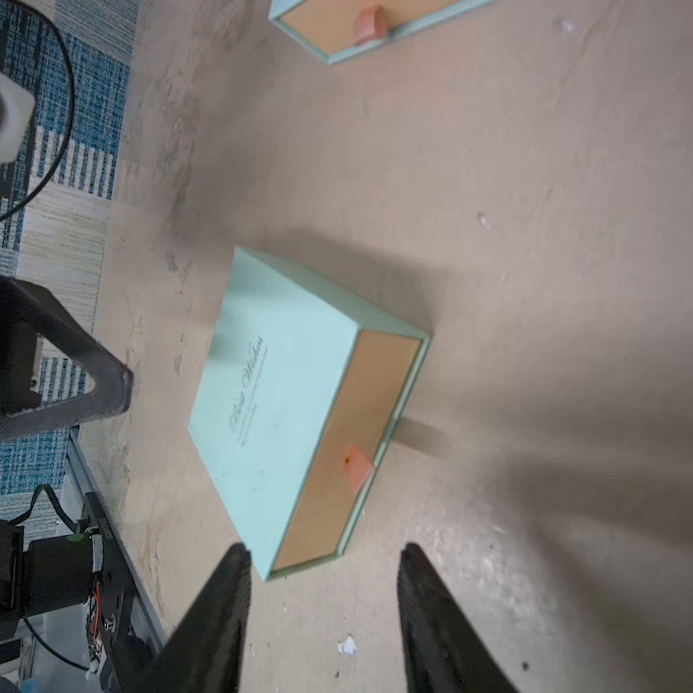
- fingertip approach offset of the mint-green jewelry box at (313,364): 5.0 cm.
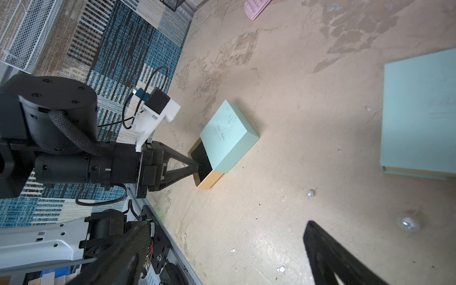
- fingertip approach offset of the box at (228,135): 19.7 cm.
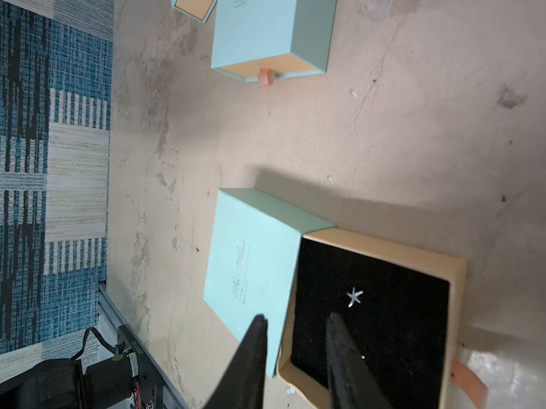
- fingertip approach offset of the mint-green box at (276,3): 12.5 cm.
